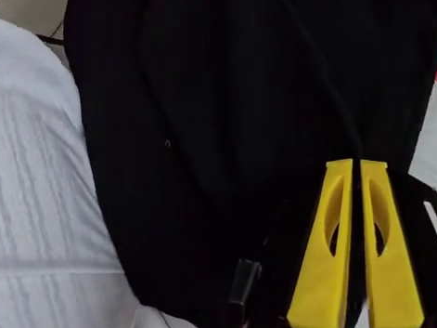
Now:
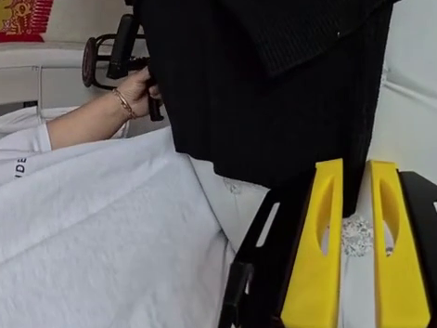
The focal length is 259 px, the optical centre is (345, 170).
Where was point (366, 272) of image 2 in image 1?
out of view
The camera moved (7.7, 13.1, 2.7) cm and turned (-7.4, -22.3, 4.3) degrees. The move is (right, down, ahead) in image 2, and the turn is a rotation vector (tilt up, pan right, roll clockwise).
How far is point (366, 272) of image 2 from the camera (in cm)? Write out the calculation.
In image 1: out of view, so can't triangulate
Depth ≈ 19.1 cm
